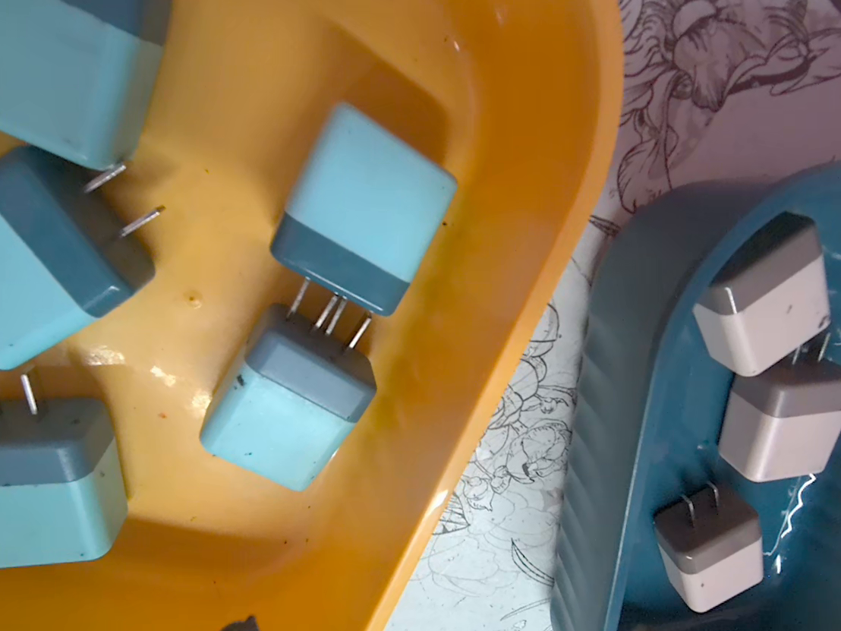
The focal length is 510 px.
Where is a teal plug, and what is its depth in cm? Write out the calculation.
Position in the image: (24, 459)
Endpoints: (12, 402), (41, 564)
Apparent size = sqrt((41 - 12)^2 + (564 - 402)^2) = 165 px
Real size: about 5.0 cm
Distance from the camera = focal length * real size / apparent size = 510 * 5.0 / 165 = 15.5 cm
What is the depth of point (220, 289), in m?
0.172
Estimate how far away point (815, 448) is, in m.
0.223
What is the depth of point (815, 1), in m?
0.178
